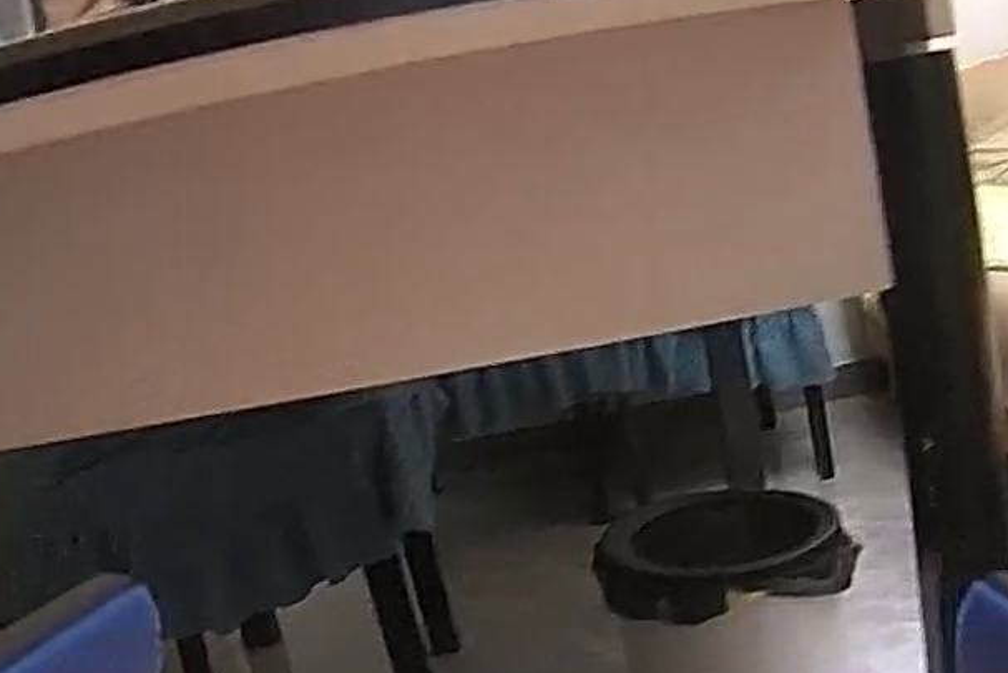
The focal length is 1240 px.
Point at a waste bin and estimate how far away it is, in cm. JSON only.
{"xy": [709, 580], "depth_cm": 99.4}
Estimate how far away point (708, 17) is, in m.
0.577
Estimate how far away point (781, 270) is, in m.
0.609
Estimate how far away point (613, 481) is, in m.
2.035
